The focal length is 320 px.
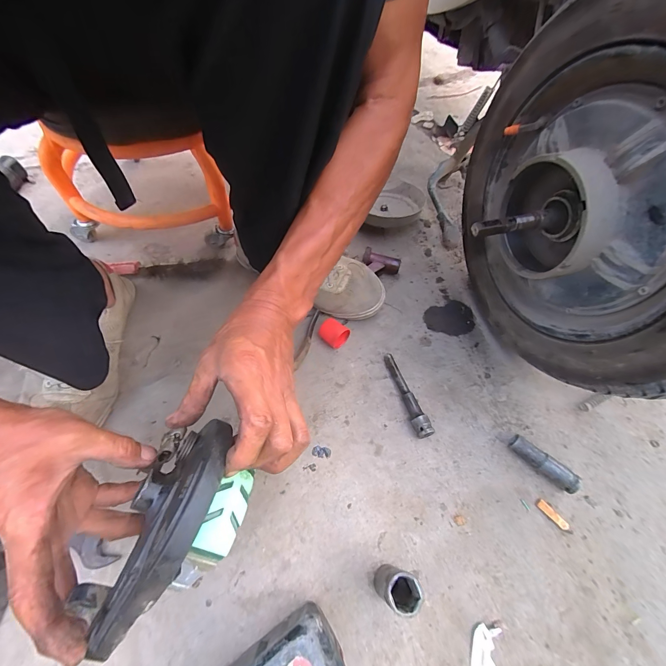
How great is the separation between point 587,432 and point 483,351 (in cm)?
16.1

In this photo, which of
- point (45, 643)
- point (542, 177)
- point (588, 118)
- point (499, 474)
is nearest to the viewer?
point (45, 643)

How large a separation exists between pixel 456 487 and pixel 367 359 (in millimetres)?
196

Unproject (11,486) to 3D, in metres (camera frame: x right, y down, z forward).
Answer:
(-0.216, 0.103, 0.212)

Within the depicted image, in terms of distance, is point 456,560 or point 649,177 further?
point 456,560

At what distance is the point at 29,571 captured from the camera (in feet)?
0.632

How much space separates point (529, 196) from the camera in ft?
1.166

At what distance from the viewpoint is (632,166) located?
255 mm

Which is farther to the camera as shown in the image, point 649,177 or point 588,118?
point 588,118

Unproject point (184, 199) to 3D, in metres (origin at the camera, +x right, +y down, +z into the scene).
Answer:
(-0.301, -0.269, 0.637)

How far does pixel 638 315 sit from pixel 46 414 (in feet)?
1.657

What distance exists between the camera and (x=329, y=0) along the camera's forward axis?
14.8 cm

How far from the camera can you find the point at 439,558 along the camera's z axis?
1.101 ft

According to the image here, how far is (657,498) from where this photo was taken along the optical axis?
376 mm

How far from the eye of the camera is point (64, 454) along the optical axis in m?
0.233

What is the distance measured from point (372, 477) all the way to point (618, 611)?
27.2 centimetres

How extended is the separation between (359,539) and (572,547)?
236 millimetres

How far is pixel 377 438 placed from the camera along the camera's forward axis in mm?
401

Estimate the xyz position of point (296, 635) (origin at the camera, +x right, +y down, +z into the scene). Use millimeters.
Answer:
(-28, 235, 245)

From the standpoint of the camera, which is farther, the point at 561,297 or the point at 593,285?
the point at 561,297

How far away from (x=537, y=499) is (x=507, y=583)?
0.319ft

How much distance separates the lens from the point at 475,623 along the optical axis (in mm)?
309

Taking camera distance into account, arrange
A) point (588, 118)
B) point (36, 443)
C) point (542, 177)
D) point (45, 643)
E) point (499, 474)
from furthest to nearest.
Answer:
point (499, 474) > point (542, 177) > point (588, 118) > point (36, 443) > point (45, 643)
